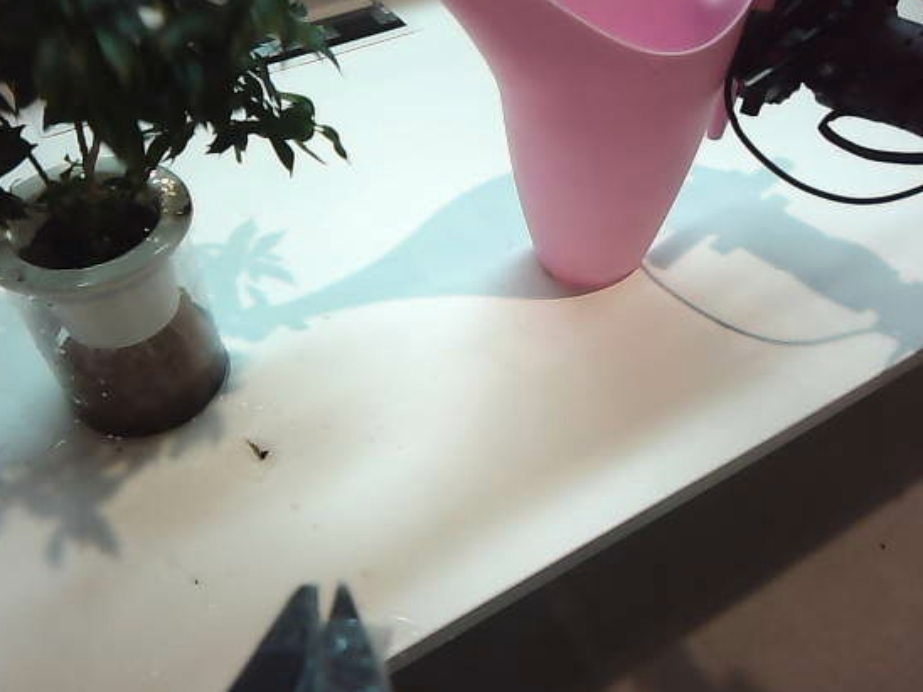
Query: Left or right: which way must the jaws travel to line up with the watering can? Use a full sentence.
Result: Relative to my fingers, the watering can is on my right.
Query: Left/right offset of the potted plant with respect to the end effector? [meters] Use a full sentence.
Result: Measured sideways from the fingers, the position of the potted plant is 0.113 m to the left.
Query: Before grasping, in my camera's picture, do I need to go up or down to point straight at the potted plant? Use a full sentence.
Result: To face the potted plant head-on, the arm should shift in its camera frame up.
